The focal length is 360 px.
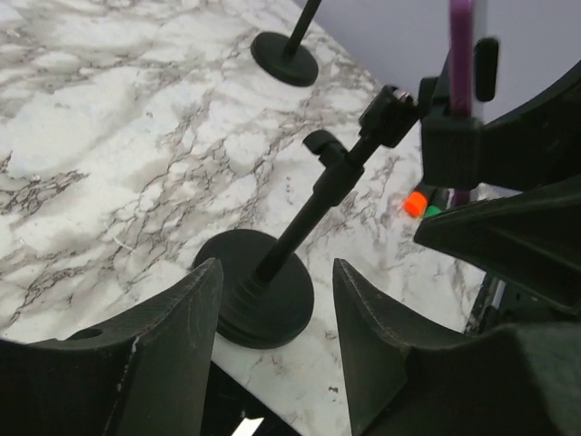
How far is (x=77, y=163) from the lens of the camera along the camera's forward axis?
0.312 metres

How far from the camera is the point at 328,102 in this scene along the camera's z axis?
0.555 metres

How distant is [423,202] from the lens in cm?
49.6

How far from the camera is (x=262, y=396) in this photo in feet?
0.910

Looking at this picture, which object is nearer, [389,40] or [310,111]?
[310,111]

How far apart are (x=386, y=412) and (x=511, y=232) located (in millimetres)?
137

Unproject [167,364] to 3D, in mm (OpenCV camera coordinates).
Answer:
(-29, 33, 81)

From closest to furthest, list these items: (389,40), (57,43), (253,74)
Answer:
(57,43)
(253,74)
(389,40)

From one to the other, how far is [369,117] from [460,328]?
32.7 centimetres

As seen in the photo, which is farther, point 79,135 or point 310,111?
point 310,111

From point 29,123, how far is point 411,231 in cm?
43.6

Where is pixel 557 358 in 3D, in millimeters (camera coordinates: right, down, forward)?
(24, 12, 32)

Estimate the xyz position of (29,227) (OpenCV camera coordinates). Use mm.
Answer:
(-200, 4, 266)

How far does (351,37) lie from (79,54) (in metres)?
0.500

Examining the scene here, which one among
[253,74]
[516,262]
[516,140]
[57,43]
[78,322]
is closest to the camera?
[516,262]

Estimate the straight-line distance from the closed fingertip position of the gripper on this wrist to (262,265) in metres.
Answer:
0.147

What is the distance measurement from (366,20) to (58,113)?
56.4 cm

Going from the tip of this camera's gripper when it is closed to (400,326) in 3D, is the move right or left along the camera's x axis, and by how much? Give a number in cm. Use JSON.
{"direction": "right", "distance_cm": 3.0}

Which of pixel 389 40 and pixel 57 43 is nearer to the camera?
pixel 57 43

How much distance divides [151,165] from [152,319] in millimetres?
291

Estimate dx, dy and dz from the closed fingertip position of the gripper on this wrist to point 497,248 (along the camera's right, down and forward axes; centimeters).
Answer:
(10.8, -0.6, 2.7)

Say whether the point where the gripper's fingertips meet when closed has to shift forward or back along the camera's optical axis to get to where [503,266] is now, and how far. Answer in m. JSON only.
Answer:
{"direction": "forward", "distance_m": 0.031}

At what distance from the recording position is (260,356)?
29.4 centimetres

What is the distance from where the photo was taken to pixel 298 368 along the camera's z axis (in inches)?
11.93

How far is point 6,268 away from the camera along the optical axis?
246 millimetres

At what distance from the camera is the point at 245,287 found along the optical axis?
0.961 feet

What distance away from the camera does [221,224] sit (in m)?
0.345
